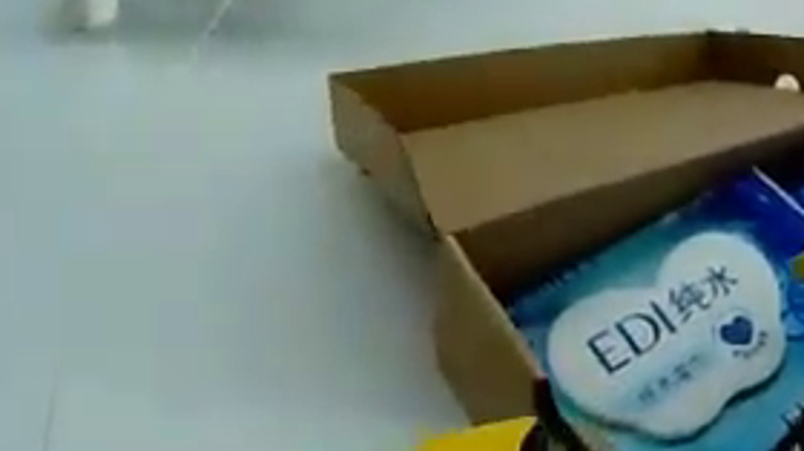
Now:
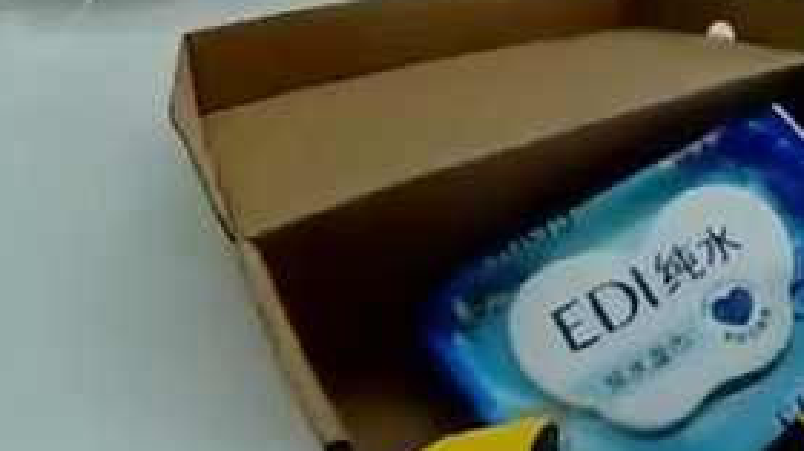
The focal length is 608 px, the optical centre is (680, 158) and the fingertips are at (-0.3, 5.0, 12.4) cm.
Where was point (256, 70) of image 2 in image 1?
[424, 103]
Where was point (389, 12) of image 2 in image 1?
[513, 64]
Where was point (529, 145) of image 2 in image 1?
[635, 178]
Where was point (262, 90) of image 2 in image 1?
[437, 119]
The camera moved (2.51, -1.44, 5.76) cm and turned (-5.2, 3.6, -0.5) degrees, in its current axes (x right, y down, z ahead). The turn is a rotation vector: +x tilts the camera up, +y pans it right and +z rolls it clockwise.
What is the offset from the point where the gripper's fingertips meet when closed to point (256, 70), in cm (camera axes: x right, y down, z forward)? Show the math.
In image 1: (424, 103)
Lens distortion: too large to triangulate
Depth by eye ≈ 23.6 cm
Right of the camera ≈ -20.2 cm
Down from the camera ≈ -4.2 cm
From the fingertips = (right, down, depth) - fingertips = (-20.2, -4.2, 23.6) - (-0.3, 5.0, 12.4) = (-19.9, -9.2, 11.2) cm
Between the fingers? no
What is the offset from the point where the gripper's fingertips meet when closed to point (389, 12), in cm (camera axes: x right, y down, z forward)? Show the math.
In image 1: (513, 64)
Lens distortion: too large to triangulate
Depth by eye ≈ 28.2 cm
Right of the camera ≈ -15.1 cm
Down from the camera ≈ -7.5 cm
From the fingertips = (right, down, depth) - fingertips = (-15.1, -7.5, 28.2) - (-0.3, 5.0, 12.4) = (-14.8, -12.5, 15.8) cm
Between the fingers? no
